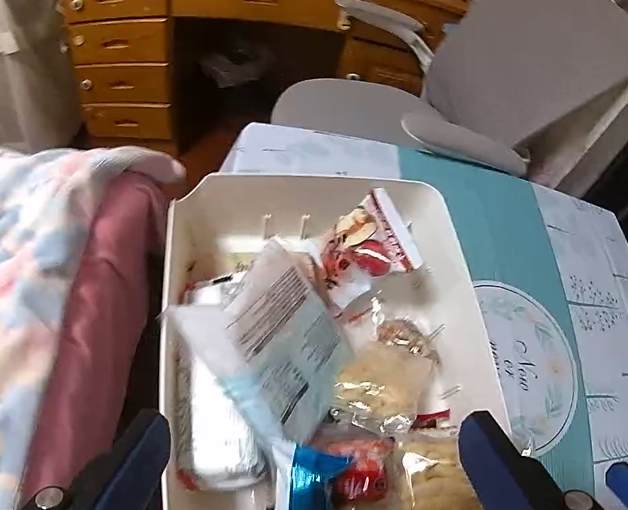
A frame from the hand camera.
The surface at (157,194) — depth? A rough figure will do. ~68 centimetres
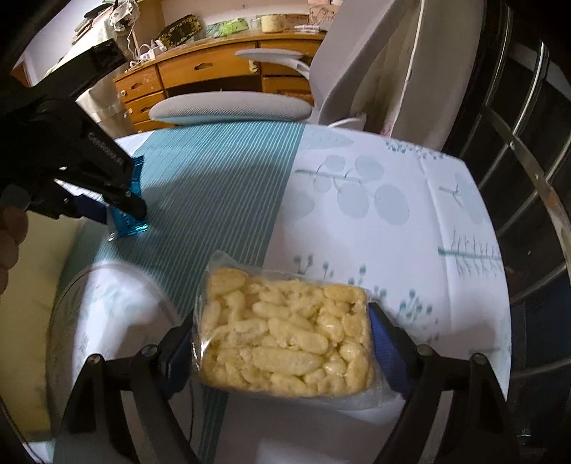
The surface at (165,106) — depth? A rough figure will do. ~22 centimetres
